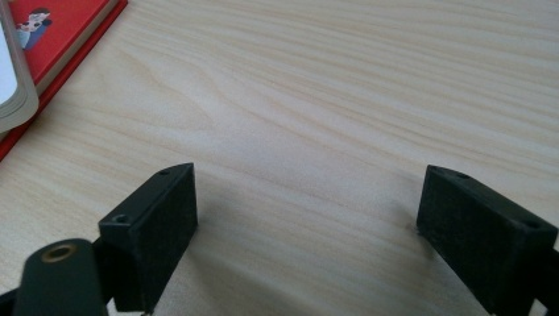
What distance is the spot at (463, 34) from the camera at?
Around 6.0 inches.
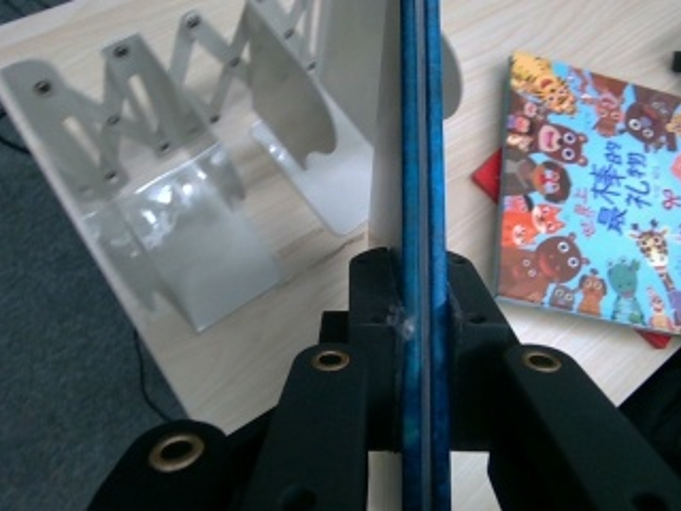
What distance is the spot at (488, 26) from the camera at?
Around 20.1 inches.
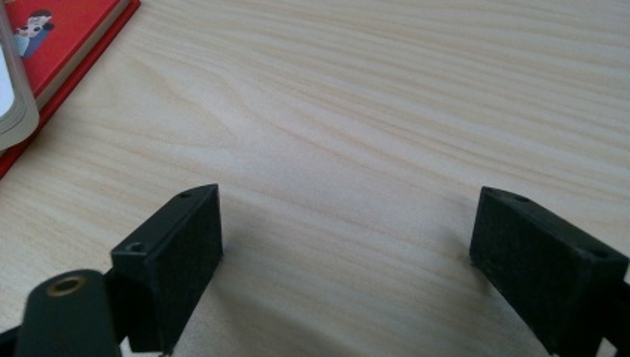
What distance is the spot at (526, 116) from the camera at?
Around 5.1 inches.
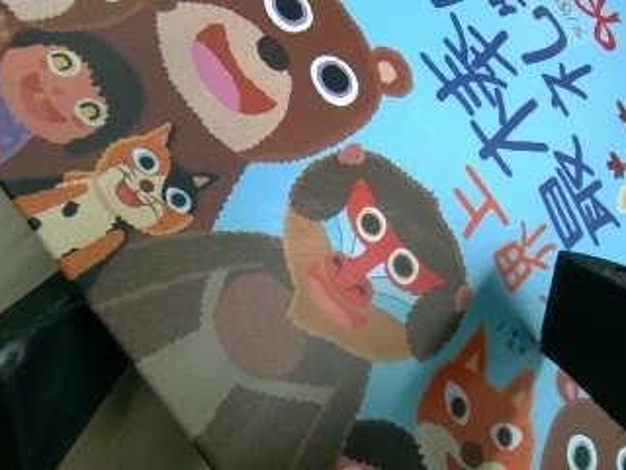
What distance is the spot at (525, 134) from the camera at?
Around 4.4 inches.
